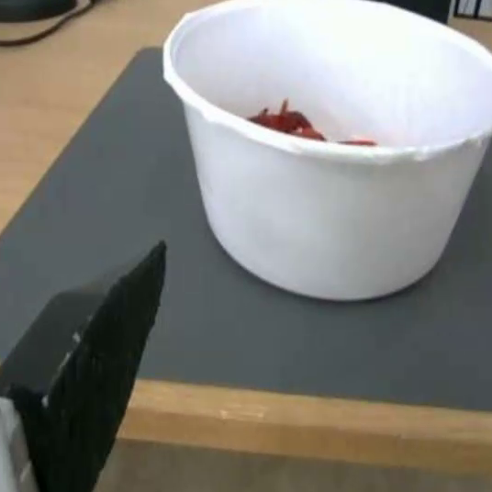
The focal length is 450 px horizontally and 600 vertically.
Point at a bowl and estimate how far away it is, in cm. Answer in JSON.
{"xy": [339, 179], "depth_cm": 22.5}
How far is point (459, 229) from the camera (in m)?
0.351
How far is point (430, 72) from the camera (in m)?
0.360
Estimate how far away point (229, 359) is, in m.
0.251
